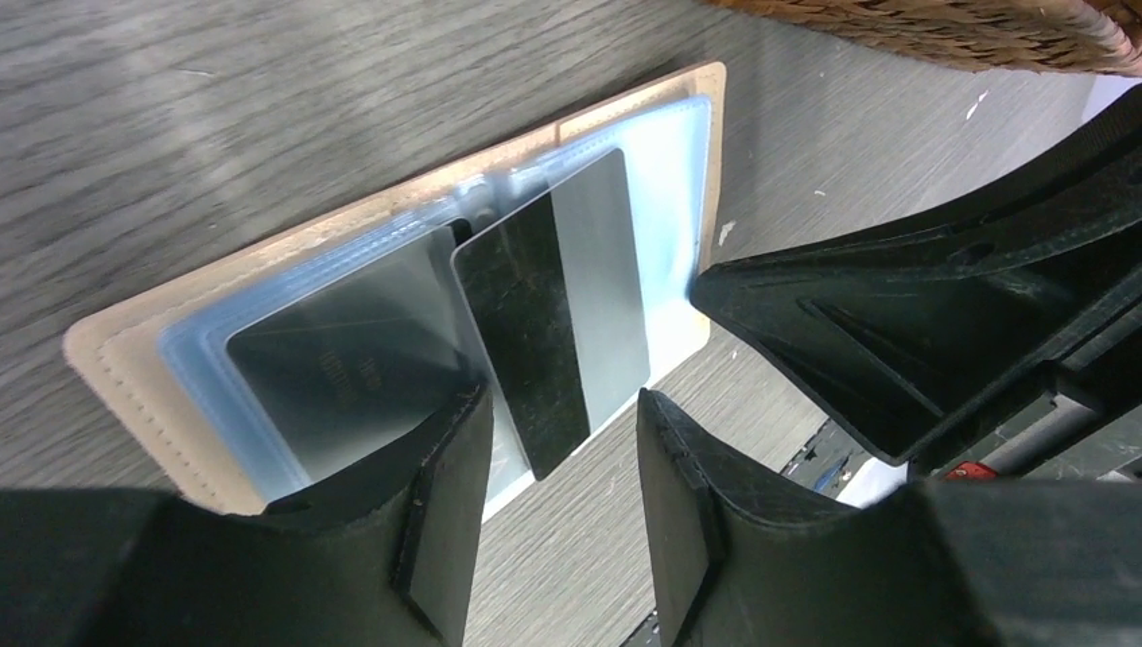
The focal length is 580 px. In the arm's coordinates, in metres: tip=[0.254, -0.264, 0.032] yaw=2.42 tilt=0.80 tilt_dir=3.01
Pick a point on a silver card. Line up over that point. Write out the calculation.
Silver card: pixel (552, 310)
Spot straight below the gripper: (532, 379)
Offset right in the picture: about 0.007 m
Offset up in the picture: about 0.018 m
Picture right, in the arm's axes = (cos(yaw), sin(yaw)) = (cos(2.42), sin(2.42)) = (-0.751, 0.661)
Picture up, in the arm's axes = (-sin(yaw), cos(yaw)) = (-0.661, -0.751)
Move = offset right * picture right + offset up * picture up = 0.007 * (-0.751, 0.661) + 0.018 * (-0.661, -0.751) = (-0.017, -0.009) m
New position = tip + move = (0.254, -0.264) + (-0.017, -0.009) = (0.237, -0.273) m
Distance to move = sqrt((-0.017)^2 + (-0.009)^2) = 0.019 m
Already lined up (within 0.02 m)? 0.019 < 0.02, so yes
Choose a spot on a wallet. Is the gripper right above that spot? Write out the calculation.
Wallet: pixel (133, 365)
Spot straight below the gripper: (532, 379)
Offset right in the picture: about -0.080 m
Offset up in the picture: about 0.032 m
Picture right, in the arm's axes = (cos(yaw), sin(yaw)) = (cos(2.42), sin(2.42)) = (-0.751, 0.661)
Picture up, in the arm's axes = (-sin(yaw), cos(yaw)) = (-0.661, -0.751)
Move = offset right * picture right + offset up * picture up = -0.080 * (-0.751, 0.661) + 0.032 * (-0.661, -0.751) = (0.039, -0.077) m
New position = tip + move = (0.254, -0.264) + (0.039, -0.077) = (0.293, -0.341) m
Distance to move = sqrt(0.039^2 + (-0.077)^2) = 0.086 m
Lined up (within 0.02 m)? 0.086 >= 0.02, so no
